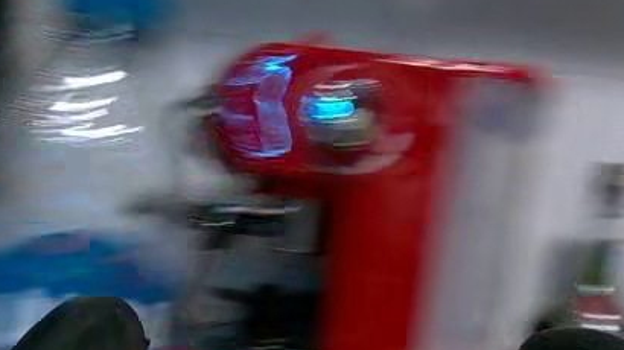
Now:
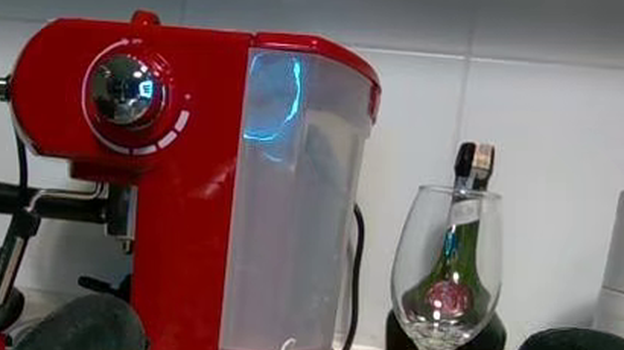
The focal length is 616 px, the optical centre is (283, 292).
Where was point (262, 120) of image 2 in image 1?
[468, 143]
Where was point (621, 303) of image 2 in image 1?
out of view
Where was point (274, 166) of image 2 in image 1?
[473, 185]
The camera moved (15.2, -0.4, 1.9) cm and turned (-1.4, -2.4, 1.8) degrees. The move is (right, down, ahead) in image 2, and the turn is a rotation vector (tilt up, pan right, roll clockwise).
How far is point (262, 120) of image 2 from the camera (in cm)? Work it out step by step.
Match in image 1: (468, 143)
Lens distortion: small
Without the rotation = (468, 143) rotated by (1.4, 2.4, -1.8) degrees = (493, 119)
Disparity in x = 493 - 262 = 231 px
Pixels from centre = 493 - 283 = 210 px
Depth = (focal length · move right - pixels from centre · move ahead) / disparity = (616 · 15.2 - 210 · 1.9) / 231 = (9363.2 - 399) / 231 = 8964.2 / 231 = 38.8 cm
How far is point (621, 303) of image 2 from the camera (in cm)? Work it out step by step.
Match in image 1: out of view, so can't triangulate
Estimated depth ≈ 39.7 cm
